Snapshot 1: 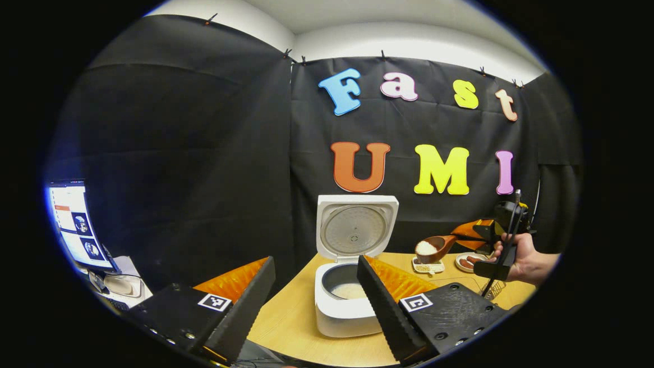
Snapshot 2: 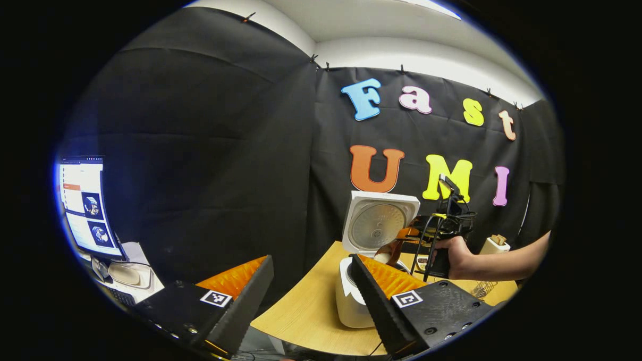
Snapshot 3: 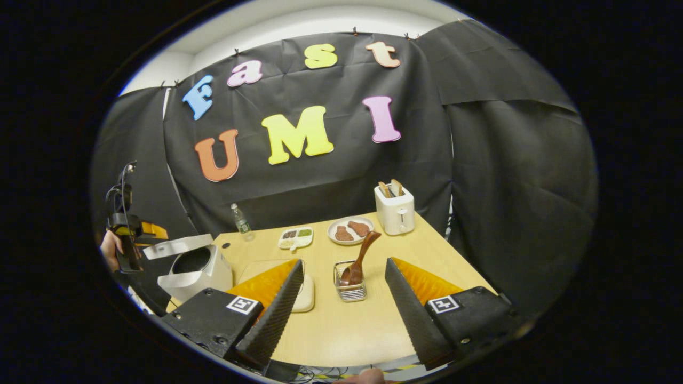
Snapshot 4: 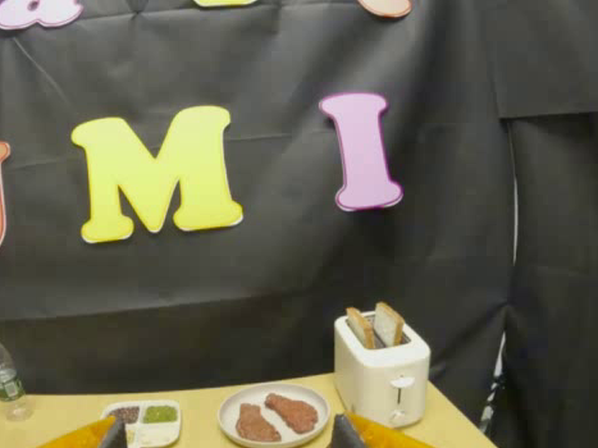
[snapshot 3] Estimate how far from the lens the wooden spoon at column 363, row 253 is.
~406mm
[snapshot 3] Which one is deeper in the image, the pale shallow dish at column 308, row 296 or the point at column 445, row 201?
The point at column 445, row 201
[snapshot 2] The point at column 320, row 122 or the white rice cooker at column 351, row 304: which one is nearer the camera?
The white rice cooker at column 351, row 304
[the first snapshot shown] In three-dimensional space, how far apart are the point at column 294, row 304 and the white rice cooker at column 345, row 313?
~237mm
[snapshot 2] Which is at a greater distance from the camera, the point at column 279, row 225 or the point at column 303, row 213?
The point at column 303, row 213
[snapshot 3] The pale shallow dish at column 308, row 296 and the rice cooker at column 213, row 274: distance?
~288mm
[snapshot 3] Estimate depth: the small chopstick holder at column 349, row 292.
~373mm
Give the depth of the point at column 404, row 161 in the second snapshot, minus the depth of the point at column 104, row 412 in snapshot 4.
202mm
